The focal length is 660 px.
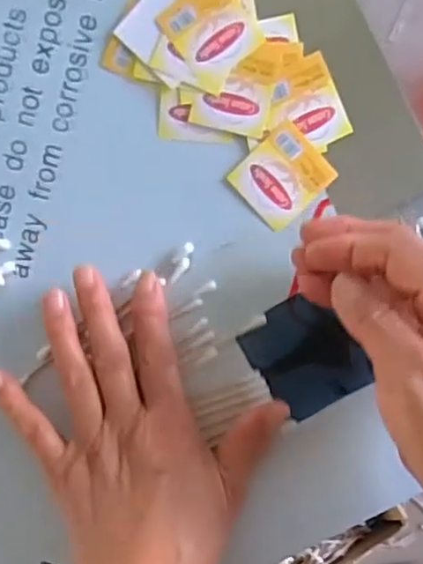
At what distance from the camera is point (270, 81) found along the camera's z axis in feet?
1.192

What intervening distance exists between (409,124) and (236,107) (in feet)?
0.291

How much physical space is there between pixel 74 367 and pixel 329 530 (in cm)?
16.4

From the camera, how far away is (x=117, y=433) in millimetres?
327

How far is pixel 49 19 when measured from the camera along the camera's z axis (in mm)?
383

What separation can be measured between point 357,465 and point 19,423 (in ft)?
0.589

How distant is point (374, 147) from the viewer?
1.170 feet

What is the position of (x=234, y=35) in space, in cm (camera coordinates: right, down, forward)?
(1.3, -12.1, 36.8)

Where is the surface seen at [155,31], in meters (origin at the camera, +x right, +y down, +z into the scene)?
(-0.028, -0.123, 0.373)

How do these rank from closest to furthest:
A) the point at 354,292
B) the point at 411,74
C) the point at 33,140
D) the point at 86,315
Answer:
the point at 354,292, the point at 86,315, the point at 33,140, the point at 411,74

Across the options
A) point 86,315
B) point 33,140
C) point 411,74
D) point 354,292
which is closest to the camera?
point 354,292

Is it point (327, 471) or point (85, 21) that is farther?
point (85, 21)

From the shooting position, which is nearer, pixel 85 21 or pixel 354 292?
pixel 354 292

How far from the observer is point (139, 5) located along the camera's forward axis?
37.6 cm

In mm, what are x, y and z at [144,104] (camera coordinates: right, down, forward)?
(-34, -88, 370)

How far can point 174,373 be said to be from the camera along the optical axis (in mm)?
341

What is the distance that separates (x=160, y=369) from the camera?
33.9 cm

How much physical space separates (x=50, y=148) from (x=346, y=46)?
0.530 ft

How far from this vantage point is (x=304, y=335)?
0.349 meters

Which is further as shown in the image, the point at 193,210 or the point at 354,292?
the point at 193,210

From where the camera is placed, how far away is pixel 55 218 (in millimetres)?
372

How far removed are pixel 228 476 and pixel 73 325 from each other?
111mm

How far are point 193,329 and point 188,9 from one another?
162 mm
